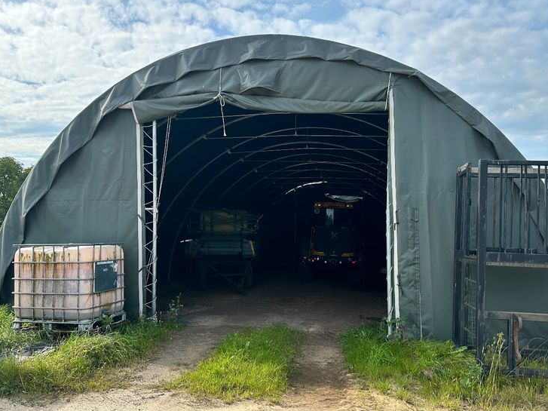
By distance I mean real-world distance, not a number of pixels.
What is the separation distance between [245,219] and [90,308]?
716cm

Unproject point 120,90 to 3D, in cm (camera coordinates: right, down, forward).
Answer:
(-278, -210, 910)

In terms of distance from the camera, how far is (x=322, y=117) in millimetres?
12380

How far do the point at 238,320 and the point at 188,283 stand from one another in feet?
17.8

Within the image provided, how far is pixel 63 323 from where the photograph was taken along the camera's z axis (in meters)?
7.80

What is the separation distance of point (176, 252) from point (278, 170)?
5193 mm

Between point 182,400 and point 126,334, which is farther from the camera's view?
point 126,334

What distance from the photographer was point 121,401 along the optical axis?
18.3ft

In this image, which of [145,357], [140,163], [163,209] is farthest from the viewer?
[163,209]

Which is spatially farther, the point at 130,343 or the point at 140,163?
the point at 140,163

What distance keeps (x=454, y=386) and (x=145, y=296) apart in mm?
5695

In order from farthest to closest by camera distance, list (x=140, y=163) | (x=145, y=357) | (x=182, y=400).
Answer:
1. (x=140, y=163)
2. (x=145, y=357)
3. (x=182, y=400)

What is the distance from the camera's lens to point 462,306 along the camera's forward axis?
24.2 ft

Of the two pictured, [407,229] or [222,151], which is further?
[222,151]

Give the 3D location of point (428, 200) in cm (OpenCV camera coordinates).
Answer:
(249, -7, 799)

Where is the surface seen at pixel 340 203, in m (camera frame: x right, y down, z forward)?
(2.55, -0.06, 19.11)

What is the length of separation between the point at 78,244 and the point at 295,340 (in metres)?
3.97

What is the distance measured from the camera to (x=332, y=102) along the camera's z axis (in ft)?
28.3

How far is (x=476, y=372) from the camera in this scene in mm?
5904

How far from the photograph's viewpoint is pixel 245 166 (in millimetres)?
17169

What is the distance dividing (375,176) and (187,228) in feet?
24.5

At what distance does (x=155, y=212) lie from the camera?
9232 millimetres

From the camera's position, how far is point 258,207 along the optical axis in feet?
75.0
